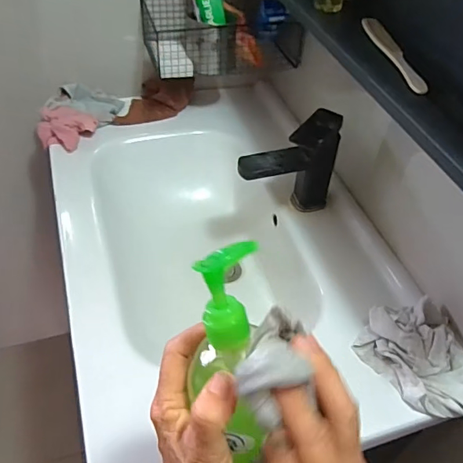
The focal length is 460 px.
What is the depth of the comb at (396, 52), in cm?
52.9
